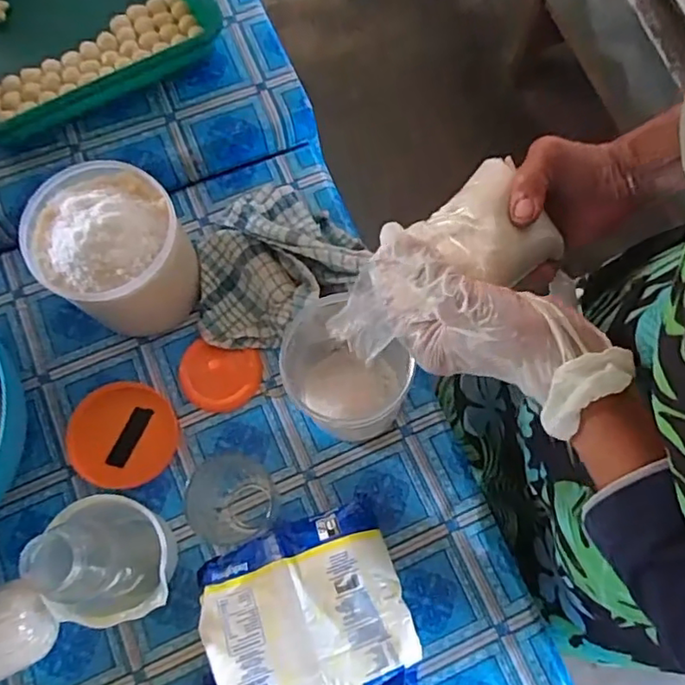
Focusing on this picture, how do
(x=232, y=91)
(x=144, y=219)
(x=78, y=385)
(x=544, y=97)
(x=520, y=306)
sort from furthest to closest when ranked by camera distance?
(x=544, y=97)
(x=232, y=91)
(x=78, y=385)
(x=144, y=219)
(x=520, y=306)

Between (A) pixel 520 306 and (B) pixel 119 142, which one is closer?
(A) pixel 520 306

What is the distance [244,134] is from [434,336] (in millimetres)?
363

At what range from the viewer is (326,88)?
1.51 metres

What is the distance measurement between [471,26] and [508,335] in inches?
56.33

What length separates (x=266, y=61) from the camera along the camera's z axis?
2.107 feet

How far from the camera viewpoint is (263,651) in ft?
1.43

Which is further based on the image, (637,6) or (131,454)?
(637,6)

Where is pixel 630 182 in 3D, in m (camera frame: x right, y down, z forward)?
(0.206, -0.114, 0.420)

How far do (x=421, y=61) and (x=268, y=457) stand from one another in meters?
1.30

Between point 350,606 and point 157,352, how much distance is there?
0.988 ft

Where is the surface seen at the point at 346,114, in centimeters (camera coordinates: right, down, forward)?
(1.3, -57.8, 152.4)

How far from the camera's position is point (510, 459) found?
0.59m

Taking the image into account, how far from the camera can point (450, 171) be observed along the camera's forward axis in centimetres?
159.8

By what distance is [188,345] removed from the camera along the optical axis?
0.58m

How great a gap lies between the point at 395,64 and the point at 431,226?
127.1 centimetres

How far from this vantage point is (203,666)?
48.4 centimetres

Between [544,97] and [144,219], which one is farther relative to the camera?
[544,97]

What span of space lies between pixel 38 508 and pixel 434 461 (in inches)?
14.39

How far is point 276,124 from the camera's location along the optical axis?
62.6cm

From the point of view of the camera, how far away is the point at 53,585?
0.38 metres

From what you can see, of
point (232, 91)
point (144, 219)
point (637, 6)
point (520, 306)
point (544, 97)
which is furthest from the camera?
point (544, 97)

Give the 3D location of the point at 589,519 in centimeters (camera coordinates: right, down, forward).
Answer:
(13.9, 9.9, 31.9)
